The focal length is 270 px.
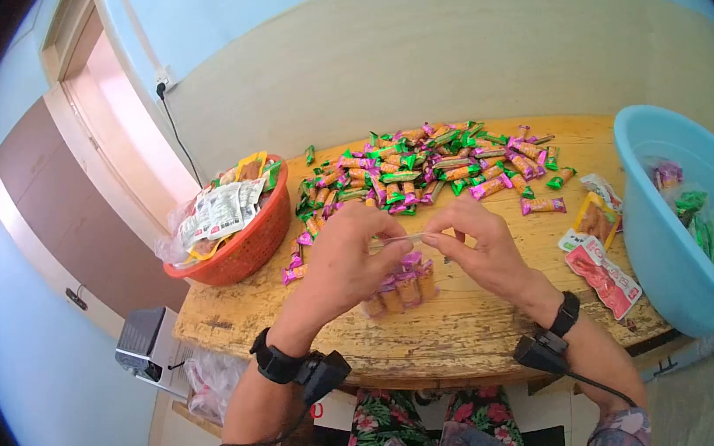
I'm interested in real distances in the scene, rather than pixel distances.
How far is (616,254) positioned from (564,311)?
210 mm

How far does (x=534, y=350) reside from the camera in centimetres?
21.2

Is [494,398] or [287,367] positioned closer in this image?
[287,367]

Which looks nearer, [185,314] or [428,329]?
[428,329]

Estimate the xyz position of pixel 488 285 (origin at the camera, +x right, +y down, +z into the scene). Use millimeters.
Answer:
(137, 65, 254)

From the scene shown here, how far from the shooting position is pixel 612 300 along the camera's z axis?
0.234 metres

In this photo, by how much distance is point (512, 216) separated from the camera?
0.420m

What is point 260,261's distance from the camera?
0.527 m

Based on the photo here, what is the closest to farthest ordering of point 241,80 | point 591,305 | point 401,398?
point 591,305
point 401,398
point 241,80

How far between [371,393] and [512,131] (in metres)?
0.764

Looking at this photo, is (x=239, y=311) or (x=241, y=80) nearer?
(x=239, y=311)

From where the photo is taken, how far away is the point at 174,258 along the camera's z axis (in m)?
0.460

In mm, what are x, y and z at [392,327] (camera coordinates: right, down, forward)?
(49, 147, 358)

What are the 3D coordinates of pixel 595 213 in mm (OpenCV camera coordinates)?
(406, -23, 327)

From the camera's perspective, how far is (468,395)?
1.532 feet

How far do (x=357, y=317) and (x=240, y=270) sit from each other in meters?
0.257

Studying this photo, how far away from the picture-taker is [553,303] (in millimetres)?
231

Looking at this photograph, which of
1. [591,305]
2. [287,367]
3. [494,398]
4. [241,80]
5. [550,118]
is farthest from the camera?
[241,80]

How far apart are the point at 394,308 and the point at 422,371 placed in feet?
0.314

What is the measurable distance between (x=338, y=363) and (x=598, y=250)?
41.3 cm

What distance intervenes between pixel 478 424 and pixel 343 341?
35.1cm

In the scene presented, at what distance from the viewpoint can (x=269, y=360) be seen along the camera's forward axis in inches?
8.77

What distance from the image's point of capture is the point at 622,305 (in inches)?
8.67
